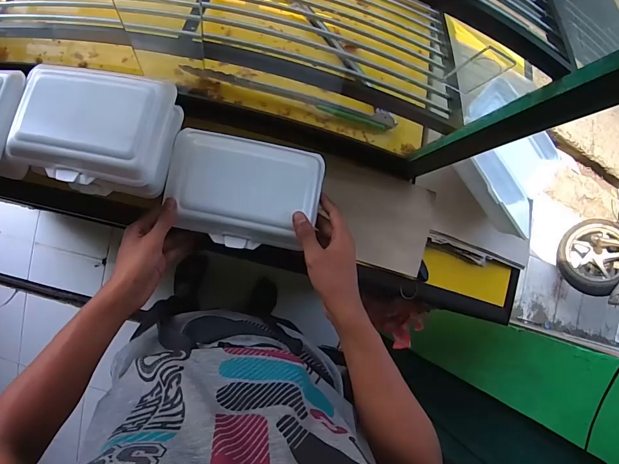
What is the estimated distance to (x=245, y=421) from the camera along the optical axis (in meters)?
0.259

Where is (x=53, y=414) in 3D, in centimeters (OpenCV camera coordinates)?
(-25.2, 18.5, 30.8)

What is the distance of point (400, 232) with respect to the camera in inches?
22.13

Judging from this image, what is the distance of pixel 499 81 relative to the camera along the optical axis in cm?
62.0

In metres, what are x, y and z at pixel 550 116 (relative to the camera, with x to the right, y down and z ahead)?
(0.214, -0.102, 0.288)

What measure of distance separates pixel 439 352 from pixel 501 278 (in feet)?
1.101

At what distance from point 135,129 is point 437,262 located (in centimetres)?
45.1

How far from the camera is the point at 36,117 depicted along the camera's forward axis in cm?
33.9

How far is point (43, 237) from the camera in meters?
1.161

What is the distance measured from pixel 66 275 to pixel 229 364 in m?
1.136

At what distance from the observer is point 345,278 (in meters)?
0.447

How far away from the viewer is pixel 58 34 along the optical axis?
0.361 m

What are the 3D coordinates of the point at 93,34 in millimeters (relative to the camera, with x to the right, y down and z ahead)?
(-233, -238, 367)

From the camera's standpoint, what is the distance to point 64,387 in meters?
0.323

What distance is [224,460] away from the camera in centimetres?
20.6

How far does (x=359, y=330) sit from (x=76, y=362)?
0.306 metres
